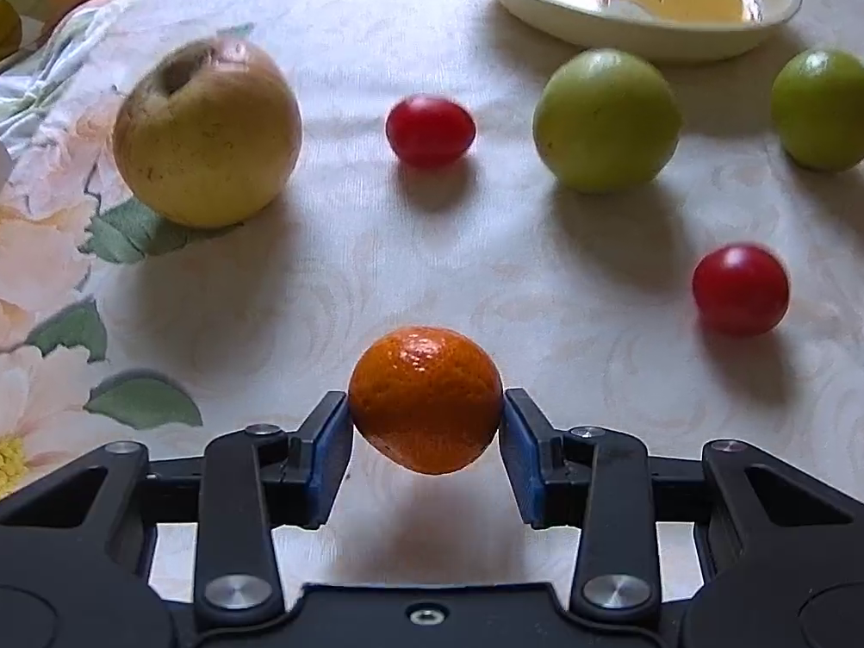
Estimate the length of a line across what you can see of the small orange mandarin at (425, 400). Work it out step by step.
Actual size ≈ 3.1 cm
Edges: (388, 456), (467, 337)
Size in pixels = sqrt((467 - 388)^2 + (456 - 337)^2) = 143 px
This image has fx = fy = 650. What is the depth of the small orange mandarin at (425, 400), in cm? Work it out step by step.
Distance = focal length * actual size / size in pixels = 650 * 3.1 / 143 = 14.1 cm
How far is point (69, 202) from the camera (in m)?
0.25
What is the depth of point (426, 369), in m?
0.13
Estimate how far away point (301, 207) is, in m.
0.24
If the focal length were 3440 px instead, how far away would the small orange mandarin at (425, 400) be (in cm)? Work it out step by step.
Distance = focal length * actual size / size in pixels = 3440 * 3.1 / 143 = 74.6 cm
